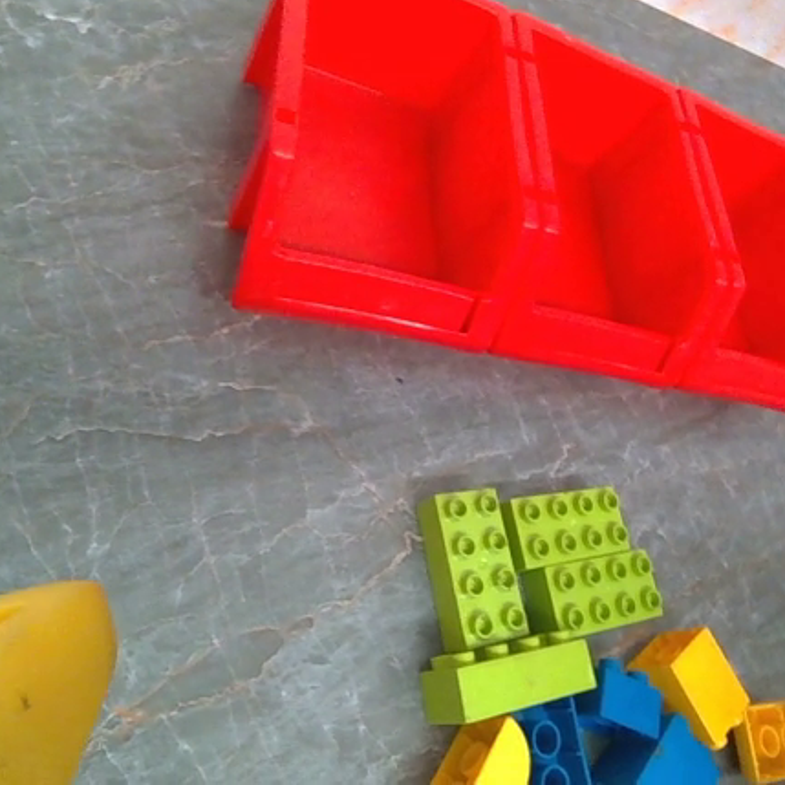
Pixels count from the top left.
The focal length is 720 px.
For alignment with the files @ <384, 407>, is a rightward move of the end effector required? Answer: I can't see the files here.
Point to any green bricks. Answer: <542, 575>
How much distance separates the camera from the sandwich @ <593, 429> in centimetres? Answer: I don't see a sandwich.
